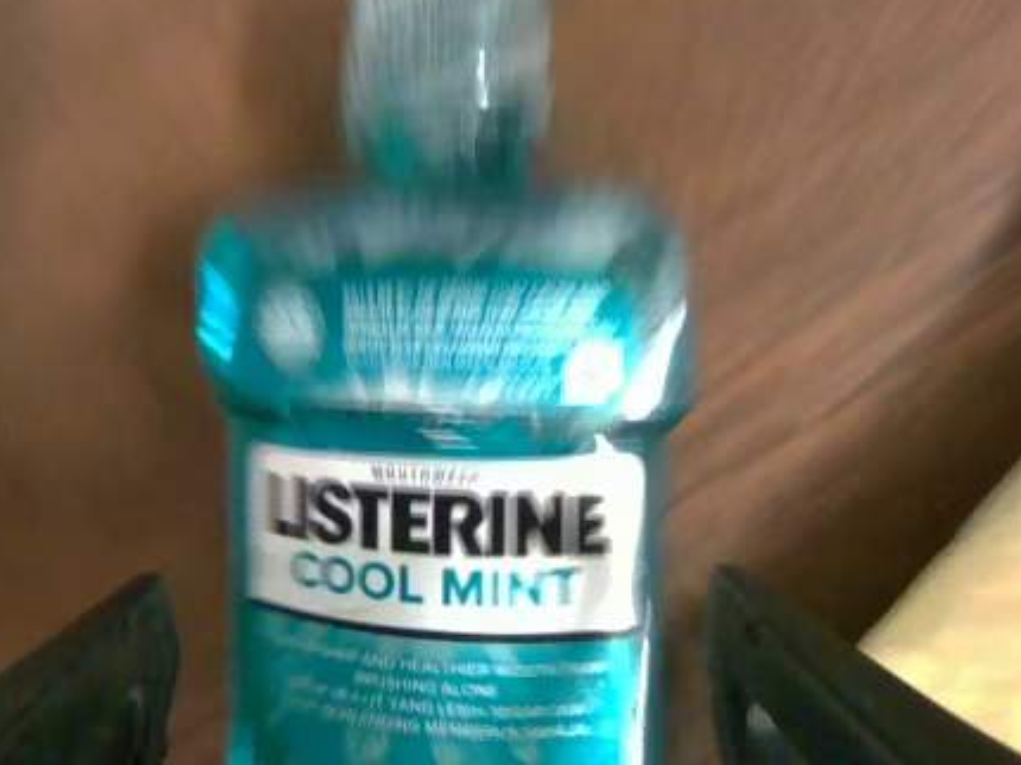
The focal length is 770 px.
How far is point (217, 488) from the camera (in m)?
0.16
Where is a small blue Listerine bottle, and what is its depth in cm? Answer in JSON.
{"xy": [445, 312], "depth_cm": 10.6}
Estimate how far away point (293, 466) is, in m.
0.12
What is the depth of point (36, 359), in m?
0.17
